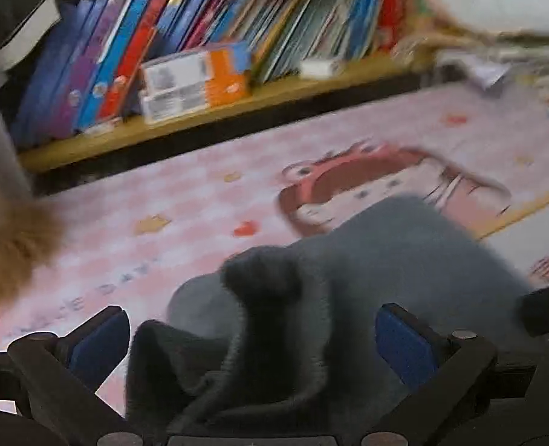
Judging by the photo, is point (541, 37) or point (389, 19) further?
point (389, 19)

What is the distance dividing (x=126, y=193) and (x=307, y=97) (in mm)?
308

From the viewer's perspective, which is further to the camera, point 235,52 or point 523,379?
point 235,52

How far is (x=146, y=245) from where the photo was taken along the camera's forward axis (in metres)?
0.419

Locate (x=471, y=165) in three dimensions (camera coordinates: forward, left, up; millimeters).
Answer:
(453, -214, 60)

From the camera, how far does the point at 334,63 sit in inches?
24.83

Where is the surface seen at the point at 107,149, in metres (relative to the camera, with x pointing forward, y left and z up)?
(0.574, 0.224, 0.098)

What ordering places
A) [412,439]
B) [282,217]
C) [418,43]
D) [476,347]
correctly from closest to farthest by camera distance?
[412,439] → [476,347] → [282,217] → [418,43]

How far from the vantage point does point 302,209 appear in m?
0.432

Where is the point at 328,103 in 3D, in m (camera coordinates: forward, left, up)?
(0.678, -0.083, 0.183)

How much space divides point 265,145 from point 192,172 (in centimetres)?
10.2

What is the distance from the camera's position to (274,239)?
39.9cm

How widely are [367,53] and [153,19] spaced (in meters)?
0.358

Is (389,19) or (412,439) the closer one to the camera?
(412,439)

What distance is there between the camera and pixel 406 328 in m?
0.117

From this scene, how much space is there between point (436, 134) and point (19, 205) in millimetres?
505

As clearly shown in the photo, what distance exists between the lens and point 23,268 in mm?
402

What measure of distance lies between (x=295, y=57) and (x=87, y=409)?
66.6 cm

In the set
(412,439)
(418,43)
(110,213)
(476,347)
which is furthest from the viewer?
(418,43)

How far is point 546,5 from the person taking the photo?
0.636m

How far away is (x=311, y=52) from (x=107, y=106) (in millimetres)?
322

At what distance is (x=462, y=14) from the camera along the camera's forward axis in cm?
59.0

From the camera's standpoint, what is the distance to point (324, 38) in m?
0.670
